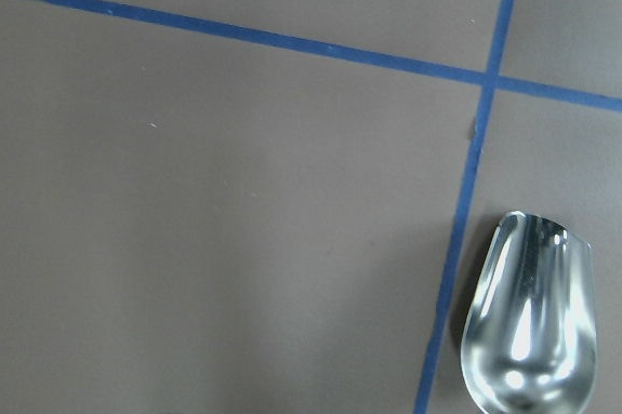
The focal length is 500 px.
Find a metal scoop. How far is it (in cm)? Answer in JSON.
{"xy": [531, 323], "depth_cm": 36.2}
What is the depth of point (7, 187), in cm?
37.1
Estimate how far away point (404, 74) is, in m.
0.373
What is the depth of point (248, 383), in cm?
38.2
